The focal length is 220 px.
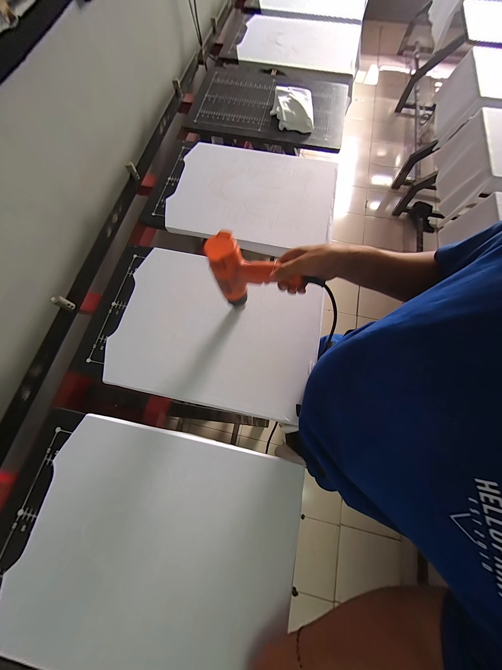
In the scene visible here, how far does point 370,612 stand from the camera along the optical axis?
0.32m

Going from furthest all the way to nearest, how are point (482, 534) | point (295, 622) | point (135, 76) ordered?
point (295, 622), point (135, 76), point (482, 534)

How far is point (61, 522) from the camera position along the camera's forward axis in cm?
45.2

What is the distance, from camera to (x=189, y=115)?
998 mm

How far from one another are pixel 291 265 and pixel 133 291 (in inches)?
18.74

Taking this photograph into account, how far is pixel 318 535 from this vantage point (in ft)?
4.11

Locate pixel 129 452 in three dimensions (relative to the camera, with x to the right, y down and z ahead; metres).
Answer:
(-0.268, 0.258, 0.489)

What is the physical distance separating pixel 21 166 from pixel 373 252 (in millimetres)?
965

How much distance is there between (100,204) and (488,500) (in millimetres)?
1152

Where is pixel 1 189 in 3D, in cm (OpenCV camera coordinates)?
(-70.0, -40.9, 62.3)

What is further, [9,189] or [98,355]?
[9,189]

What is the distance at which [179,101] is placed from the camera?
37.13 inches

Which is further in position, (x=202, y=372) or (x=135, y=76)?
(x=135, y=76)

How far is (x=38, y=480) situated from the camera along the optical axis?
18.72 inches

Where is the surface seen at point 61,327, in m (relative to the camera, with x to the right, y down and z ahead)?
(-0.491, -0.018, 0.577)

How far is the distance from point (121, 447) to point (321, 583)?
4.777 ft

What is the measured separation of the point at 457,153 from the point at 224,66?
3.838 ft

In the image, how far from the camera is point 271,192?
0.76 m

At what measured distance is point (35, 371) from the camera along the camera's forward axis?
540 millimetres

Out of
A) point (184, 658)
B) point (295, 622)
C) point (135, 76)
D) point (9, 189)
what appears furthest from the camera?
point (295, 622)

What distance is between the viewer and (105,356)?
56.2cm

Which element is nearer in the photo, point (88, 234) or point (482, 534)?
point (482, 534)

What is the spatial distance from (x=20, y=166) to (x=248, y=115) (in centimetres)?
80.7
